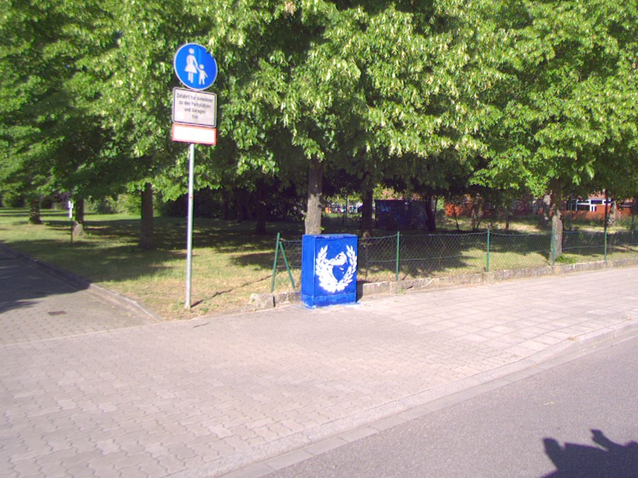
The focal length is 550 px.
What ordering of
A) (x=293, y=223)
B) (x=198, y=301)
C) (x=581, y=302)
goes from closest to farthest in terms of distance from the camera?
(x=198, y=301) < (x=581, y=302) < (x=293, y=223)

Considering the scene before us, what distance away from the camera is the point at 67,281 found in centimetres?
1008

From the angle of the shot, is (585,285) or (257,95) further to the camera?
(585,285)

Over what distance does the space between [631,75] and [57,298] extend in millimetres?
11725

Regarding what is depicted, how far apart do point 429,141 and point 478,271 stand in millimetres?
3838

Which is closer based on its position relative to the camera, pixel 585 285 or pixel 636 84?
pixel 585 285

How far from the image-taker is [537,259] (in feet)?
44.2

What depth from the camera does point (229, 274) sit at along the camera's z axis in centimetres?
1028

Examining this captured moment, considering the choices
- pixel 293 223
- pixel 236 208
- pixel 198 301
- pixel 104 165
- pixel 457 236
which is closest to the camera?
pixel 198 301

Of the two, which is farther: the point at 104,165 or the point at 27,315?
the point at 104,165

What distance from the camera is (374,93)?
800 centimetres

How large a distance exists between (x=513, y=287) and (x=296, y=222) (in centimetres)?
2254

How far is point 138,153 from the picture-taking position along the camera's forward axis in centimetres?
811

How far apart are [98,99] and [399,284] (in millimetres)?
5744

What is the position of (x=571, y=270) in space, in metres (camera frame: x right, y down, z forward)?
(5.87, 0.71, 12.53)

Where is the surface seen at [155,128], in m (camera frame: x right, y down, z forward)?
(-2.47, -1.62, 8.38)

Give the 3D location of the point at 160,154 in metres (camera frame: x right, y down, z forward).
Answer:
(-2.48, -1.29, 8.66)

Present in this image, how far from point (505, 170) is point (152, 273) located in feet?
27.4

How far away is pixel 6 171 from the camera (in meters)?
18.1

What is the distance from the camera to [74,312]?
738cm

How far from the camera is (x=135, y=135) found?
894 cm

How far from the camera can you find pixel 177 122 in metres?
7.73

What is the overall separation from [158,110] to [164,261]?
552 cm
